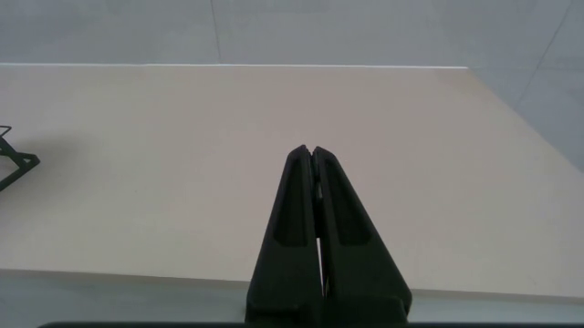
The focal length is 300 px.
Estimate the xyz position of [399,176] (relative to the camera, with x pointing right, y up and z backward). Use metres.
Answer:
(0.160, -0.018, -0.436)

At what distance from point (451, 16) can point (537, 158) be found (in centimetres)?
37.6

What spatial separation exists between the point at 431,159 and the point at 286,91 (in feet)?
1.012

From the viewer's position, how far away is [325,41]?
712 mm

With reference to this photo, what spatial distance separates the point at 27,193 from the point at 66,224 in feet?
0.331

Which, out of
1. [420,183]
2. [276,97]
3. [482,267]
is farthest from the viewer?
[276,97]

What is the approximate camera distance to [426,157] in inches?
18.34

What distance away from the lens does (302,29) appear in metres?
0.698

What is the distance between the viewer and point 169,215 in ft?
1.282

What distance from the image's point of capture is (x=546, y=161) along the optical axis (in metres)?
0.458

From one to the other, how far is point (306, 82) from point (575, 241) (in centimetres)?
49.9

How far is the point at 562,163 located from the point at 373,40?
442mm

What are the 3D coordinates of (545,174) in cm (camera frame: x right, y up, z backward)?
(37.8, -1.5, -43.8)

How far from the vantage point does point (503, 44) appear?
0.688 metres

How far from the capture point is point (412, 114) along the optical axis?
0.554 metres

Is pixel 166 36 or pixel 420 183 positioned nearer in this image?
pixel 420 183

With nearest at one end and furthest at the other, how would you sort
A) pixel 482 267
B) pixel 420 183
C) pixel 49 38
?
pixel 482 267
pixel 420 183
pixel 49 38

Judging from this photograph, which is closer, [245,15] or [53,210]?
[53,210]

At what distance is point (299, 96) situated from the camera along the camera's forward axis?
601 mm

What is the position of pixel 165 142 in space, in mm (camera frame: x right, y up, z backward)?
(-208, 36, -499)

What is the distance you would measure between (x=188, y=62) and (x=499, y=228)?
0.743 m

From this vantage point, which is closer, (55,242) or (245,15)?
(55,242)

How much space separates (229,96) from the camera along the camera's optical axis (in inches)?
23.77
